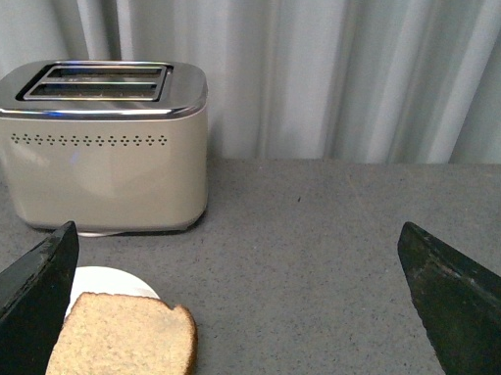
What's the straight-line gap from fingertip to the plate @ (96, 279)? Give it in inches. 14.3
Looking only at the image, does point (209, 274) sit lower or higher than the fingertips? lower
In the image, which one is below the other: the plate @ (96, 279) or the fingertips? the plate @ (96, 279)
